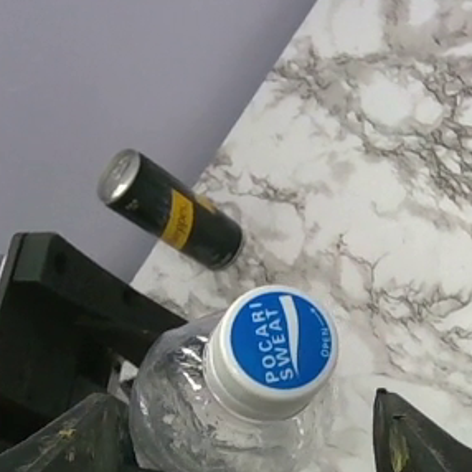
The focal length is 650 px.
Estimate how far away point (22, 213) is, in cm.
69.1
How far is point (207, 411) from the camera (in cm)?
17.0
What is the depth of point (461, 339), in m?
0.462
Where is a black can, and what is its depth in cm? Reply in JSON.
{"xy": [136, 188], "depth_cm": 55.6}
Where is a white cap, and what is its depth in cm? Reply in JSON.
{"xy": [274, 345], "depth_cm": 15.2}
